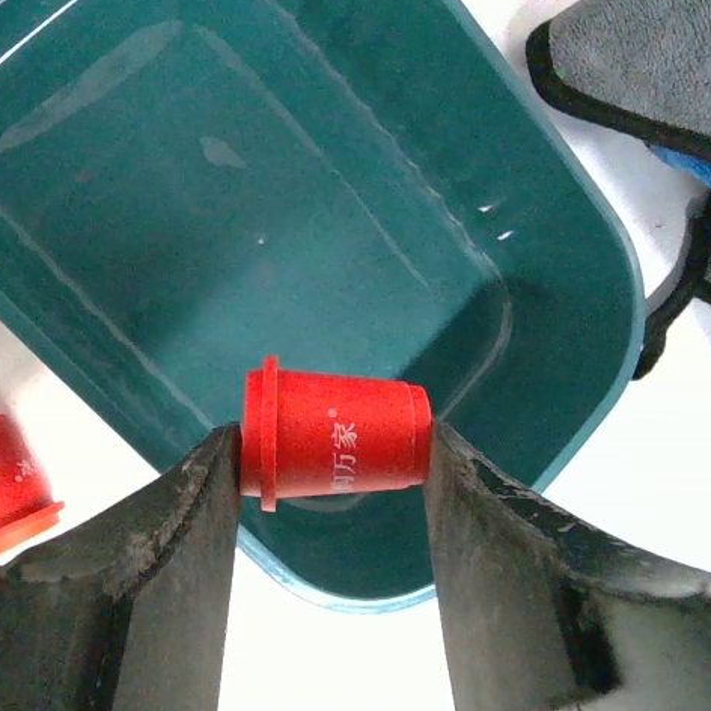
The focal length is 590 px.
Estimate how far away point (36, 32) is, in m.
0.206
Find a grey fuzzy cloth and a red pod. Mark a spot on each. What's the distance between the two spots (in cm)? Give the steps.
Grey fuzzy cloth: at (671, 68), depth: about 22.7 cm
Red pod: at (321, 433), depth: about 12.4 cm
Offset in the image plane: about 19.0 cm
Depth offset = 22.7 - 12.4 = 10.3 cm
Distance = sqrt(offset in the image plane^2 + depth offset^2) = sqrt(19.0^2 + 10.3^2) = 21.6 cm
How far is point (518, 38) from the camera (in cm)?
26.2
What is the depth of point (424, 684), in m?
0.253
